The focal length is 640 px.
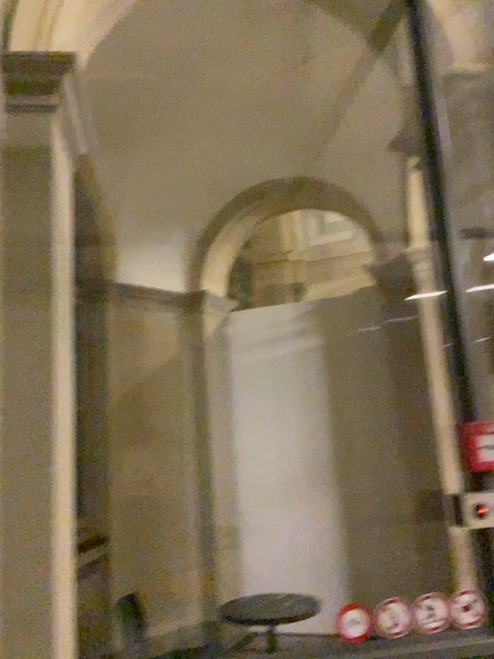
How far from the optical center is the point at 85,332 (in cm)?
233

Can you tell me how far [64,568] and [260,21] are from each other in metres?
3.38

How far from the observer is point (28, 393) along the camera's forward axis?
219 cm

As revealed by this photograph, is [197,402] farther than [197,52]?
No

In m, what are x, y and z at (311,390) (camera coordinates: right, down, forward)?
(0.18, 0.17, 1.81)

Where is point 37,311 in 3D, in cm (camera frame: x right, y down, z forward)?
(-72, -6, 221)

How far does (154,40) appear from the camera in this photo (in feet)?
13.6

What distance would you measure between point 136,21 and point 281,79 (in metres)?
1.27

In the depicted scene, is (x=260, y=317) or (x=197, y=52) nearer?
(x=260, y=317)

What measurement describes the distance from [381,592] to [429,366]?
624 mm

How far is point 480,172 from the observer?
9.11 ft

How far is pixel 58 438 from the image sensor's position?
6.29 feet

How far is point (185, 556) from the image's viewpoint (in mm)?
1721

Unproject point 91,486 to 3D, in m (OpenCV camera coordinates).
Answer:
(-0.42, 0.43, 1.77)

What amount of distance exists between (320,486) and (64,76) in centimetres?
181

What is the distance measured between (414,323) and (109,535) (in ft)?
3.31

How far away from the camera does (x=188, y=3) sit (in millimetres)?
3697

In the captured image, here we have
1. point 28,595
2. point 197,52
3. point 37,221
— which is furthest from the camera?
point 197,52

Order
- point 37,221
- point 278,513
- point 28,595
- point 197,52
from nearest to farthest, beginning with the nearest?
point 278,513 < point 28,595 < point 37,221 < point 197,52

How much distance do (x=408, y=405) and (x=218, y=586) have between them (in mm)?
707

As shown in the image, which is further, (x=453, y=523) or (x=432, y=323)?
(x=432, y=323)

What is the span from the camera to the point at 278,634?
5.69ft

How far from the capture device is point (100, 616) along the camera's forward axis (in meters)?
2.17
